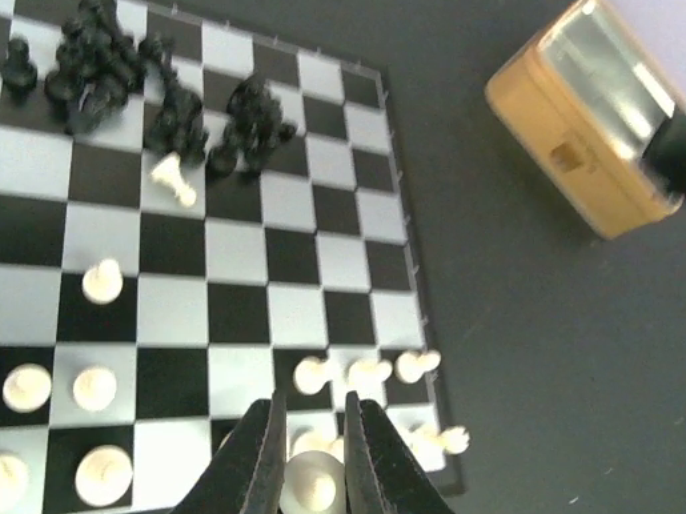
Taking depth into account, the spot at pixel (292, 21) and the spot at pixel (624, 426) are thirty-eight centimetres apart.
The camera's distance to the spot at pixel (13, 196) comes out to twenty-one centimetres.
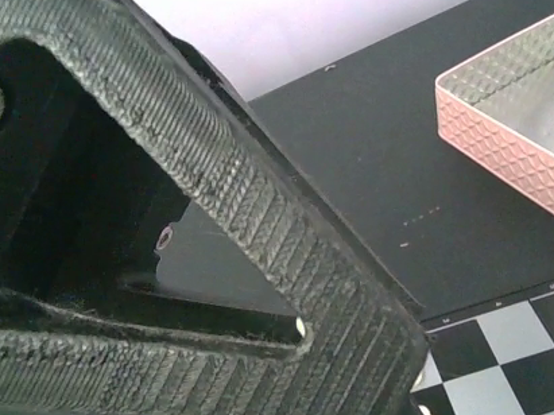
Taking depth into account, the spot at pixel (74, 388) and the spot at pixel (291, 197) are three centimetres apart.
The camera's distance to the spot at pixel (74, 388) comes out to six centimetres.
